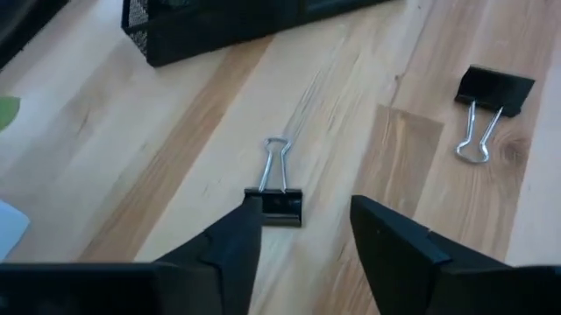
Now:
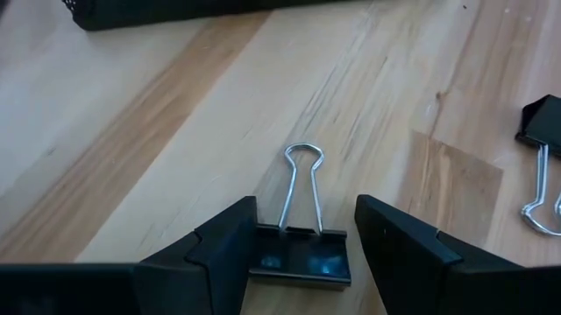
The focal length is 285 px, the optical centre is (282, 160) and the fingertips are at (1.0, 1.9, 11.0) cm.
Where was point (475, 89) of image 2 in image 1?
[426, 68]
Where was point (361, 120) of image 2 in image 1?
[339, 102]
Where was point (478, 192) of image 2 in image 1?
[424, 140]
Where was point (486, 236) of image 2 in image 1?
[428, 169]
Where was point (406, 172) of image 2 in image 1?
[372, 133]
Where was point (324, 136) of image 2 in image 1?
[314, 119]
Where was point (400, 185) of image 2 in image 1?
[367, 143]
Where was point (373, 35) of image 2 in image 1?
[349, 40]
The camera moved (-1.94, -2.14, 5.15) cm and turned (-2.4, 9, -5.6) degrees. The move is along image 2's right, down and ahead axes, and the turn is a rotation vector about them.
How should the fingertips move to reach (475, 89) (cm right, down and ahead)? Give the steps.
Match in image 1: (426, 68)
Lens distortion: small
Corrected for the turn = (426, 68) rotated by (2.4, -9, 5.6) degrees = (383, 73)
Disparity in x = 383 − 475 = -92 px
Pixels from centre = 383 − 282 = 101 px
Depth = (focal length × move right − pixels from centre × move ahead) / disparity = (285 × (-1.94) − 101 × 5.15) / (-92) = (-552.9 − 520.15) / (-92) = -1073.05 / (-92) = 11.7 cm
Right of the camera = (x − centre x) × depth / focal length = (475 − 282) × 11.7 / 285 = 7.9 cm
Down from the camera = (y − centre y) × depth / focal length = (89 − 160) × 11.7 / 285 = -2.9 cm
From the fingertips = (right, down, depth) − fingertips = (7.9, -2.9, 11.7) − (1.0, 1.9, 11.0) = (6.9, -4.8, 0.7) cm
Is that point where the fingertips would close? no
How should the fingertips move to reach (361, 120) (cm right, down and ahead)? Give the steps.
Match in image 1: (339, 102)
Lens distortion: small
Corrected for the turn = (339, 102) rotated by (2.4, -9, 5.6) degrees = (300, 94)
Disparity in x = 300 − 361 = -61 px
Pixels from centre = 300 − 282 = 18 px
Depth = (focal length × move right − pixels from centre × move ahead) / disparity = (285 × (-1.94) − 18 × 5.15) / (-61) = (-552.9 − 92.7) / (-61) = -645.6 / (-61) = 10.6 cm
Right of the camera = (x − centre x) × depth / focal length = (361 − 282) × 10.6 / 285 = 2.9 cm
Down from the camera = (y − centre y) × depth / focal length = (120 − 160) × 10.6 / 285 = -1.5 cm
From the fingertips = (right, down, depth) − fingertips = (2.9, -1.5, 10.6) − (1.0, 1.9, 11.0) = (1.9, -3.4, -0.4) cm
Is that point where the fingertips would close? no
